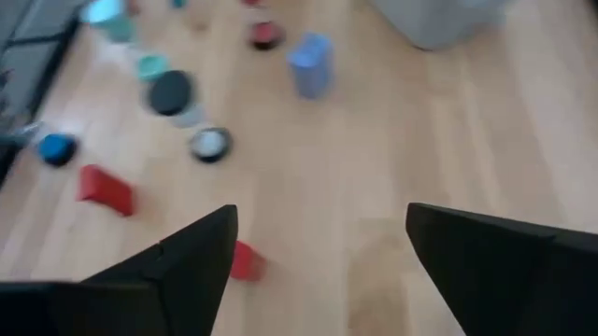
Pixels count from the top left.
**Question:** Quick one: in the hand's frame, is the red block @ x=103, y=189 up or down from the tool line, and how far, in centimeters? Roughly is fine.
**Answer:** Go 7 cm down.

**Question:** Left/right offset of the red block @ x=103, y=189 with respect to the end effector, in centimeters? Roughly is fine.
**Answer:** 20 cm left.

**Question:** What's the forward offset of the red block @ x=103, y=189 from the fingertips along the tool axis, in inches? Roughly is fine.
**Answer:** The red block @ x=103, y=189: 7 in.

